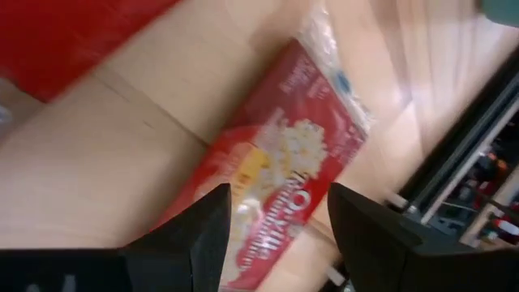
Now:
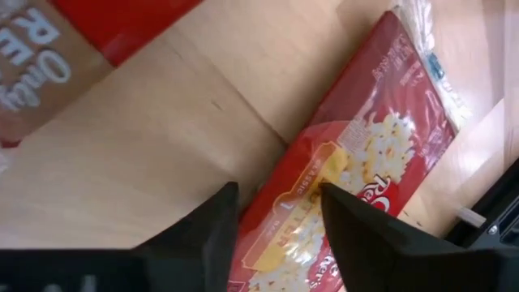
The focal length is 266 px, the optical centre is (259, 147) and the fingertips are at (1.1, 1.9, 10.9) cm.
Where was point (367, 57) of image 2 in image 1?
[276, 75]
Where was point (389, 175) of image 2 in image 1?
[306, 172]
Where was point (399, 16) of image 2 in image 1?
[301, 41]
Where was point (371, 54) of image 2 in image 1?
[279, 73]
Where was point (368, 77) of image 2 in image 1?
[278, 91]
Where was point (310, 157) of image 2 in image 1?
[230, 156]
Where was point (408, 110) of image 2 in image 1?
[317, 118]
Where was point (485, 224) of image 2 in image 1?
[407, 205]
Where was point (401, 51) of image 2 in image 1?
[305, 69]
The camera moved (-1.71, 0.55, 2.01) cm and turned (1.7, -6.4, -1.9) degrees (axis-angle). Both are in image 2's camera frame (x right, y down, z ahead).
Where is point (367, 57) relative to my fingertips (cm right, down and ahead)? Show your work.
Match in image 1: (276, 75)
Lens distortion: small
Corrected for the turn = (276, 75) rotated by (-1.7, 6.4, 1.9) degrees = (308, 84)
Shift in x = 308 - 367 = -59 px
Pixels from centre = 308 - 259 = 49 px
Depth = (focal length * move right - pixels from centre * move ahead) / shift = (266 * (-1.71) - 49 * 2.01) / (-59) = (-454.86 - 98.49) / (-59) = -553.35 / (-59) = 9.4 cm
Right of the camera = (x - centre x) * depth / focal length = (367 - 259) * 9.4 / 266 = 3.8 cm
Down from the camera = (y - centre y) * depth / focal length = (57 - 147) * 9.4 / 266 = -3.2 cm
From the fingertips = (right, down, depth) - fingertips = (3.8, -3.2, 9.4) - (1.1, 1.9, 10.9) = (2.7, -5.1, -1.5) cm
Between the fingers? no
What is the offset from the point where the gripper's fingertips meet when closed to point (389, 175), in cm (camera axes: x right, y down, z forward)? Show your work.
Match in image 1: (306, 172)
Lens distortion: small
Corrected for the turn = (306, 172) rotated by (-1.7, 6.4, 1.9) degrees = (337, 183)
Shift in x = 337 - 389 = -52 px
Pixels from centre = 337 - 259 = 78 px
Depth = (focal length * move right - pixels from centre * move ahead) / shift = (266 * (-1.71) - 78 * 2.01) / (-52) = (-454.86 - 156.78) / (-52) = -611.64 / (-52) = 11.8 cm
Right of the camera = (x - centre x) * depth / focal length = (389 - 259) * 11.8 / 266 = 5.8 cm
Down from the camera = (y - centre y) * depth / focal length = (175 - 147) * 11.8 / 266 = 1.2 cm
From the fingertips = (right, down, depth) - fingertips = (5.8, 1.2, 11.8) - (1.1, 1.9, 10.9) = (4.7, -0.7, 0.9) cm
Between the fingers? maybe
